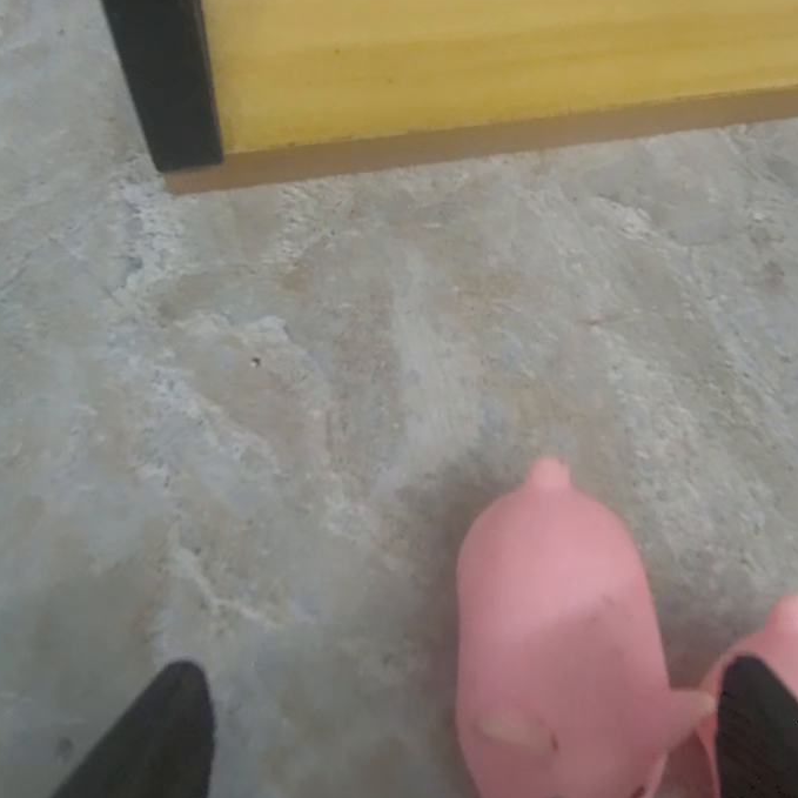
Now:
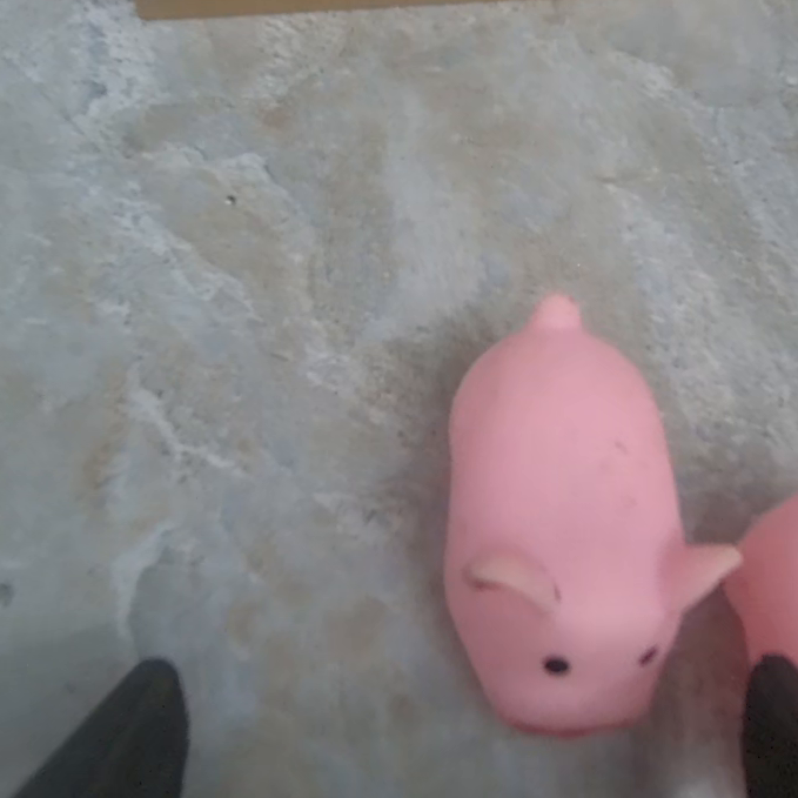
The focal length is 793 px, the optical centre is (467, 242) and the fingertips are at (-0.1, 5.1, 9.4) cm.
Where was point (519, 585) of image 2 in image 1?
[521, 738]
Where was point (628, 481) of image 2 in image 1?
[615, 632]
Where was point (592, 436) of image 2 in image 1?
[583, 592]
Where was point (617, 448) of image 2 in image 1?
[605, 601]
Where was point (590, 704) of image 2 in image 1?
out of view
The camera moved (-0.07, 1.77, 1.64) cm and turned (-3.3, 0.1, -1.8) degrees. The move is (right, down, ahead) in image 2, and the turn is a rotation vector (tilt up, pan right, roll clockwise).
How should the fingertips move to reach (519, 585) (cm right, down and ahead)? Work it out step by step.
Match in image 1: (521, 738)
Lens distortion: small, but non-square pixels can throw off triangulation
Depth ≈ 8.8 cm
Right of the camera ≈ 0.6 cm
Down from the camera ≈ 3.6 cm
From the fingertips = (right, down, depth) − fingertips = (0.6, 3.6, 8.8) − (-0.1, 5.1, 9.4) = (0.7, -1.5, -0.6) cm
Between the fingers? maybe
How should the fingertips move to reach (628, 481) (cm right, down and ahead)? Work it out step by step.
Match in image 1: (615, 632)
Lens distortion: small, but non-square pixels can throw off triangulation
Depth ≈ 9.8 cm
Right of the camera ≈ 2.0 cm
Down from the camera ≈ 2.7 cm
From the fingertips = (right, down, depth) − fingertips = (2.0, 2.7, 9.8) − (-0.1, 5.1, 9.4) = (2.1, -2.4, 0.4) cm
Between the fingers? no
